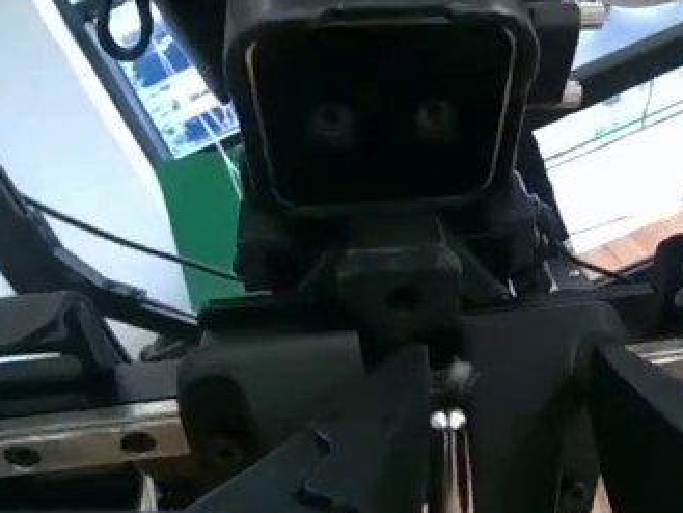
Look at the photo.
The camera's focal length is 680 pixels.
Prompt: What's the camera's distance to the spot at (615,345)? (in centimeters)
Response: 11 centimeters

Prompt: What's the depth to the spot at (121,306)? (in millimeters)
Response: 597 millimeters

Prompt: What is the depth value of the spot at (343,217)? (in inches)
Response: 5 inches

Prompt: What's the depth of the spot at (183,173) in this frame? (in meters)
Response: 3.54 meters

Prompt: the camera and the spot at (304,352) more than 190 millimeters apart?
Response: no

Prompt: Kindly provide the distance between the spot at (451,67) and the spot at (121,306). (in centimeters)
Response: 53 centimeters

